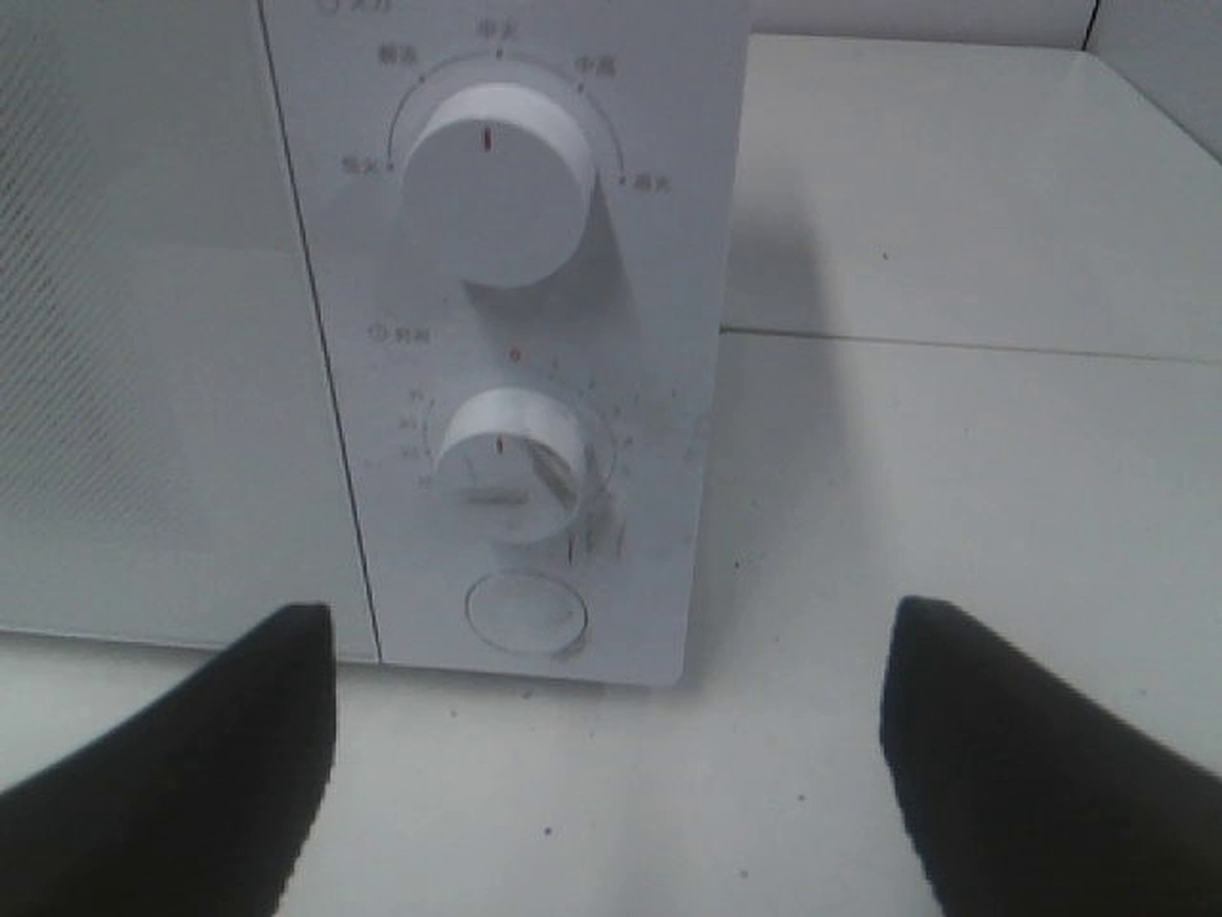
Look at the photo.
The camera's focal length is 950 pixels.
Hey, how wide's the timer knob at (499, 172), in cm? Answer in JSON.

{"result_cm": 3.5}

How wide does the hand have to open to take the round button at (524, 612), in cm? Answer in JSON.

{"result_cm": 3.5}

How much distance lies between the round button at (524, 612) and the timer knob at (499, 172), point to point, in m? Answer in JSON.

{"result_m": 0.141}

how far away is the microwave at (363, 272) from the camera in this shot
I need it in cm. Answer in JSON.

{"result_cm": 21.5}

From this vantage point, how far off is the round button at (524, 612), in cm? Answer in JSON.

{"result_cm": 27.8}

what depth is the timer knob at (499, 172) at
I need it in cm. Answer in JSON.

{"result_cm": 18.1}

